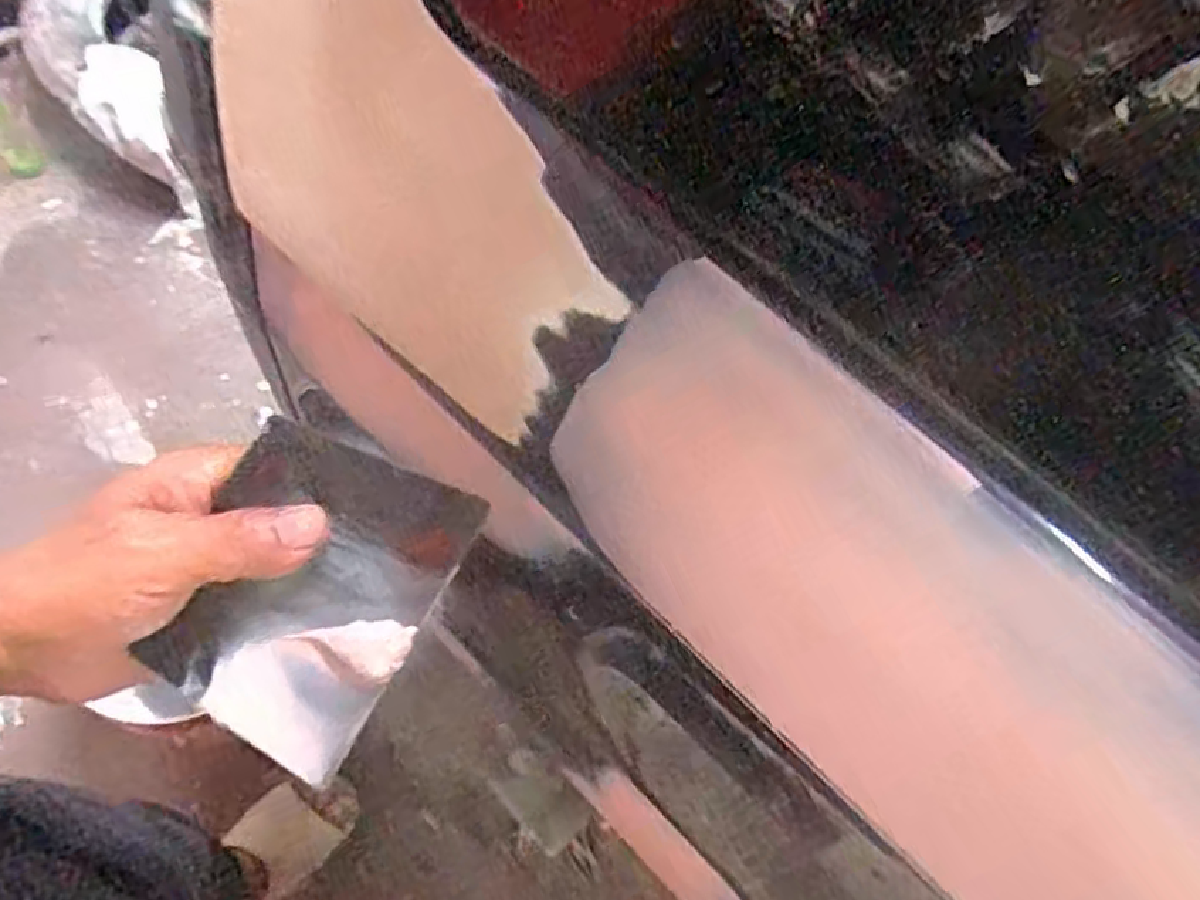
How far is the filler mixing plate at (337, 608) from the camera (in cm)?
33.4
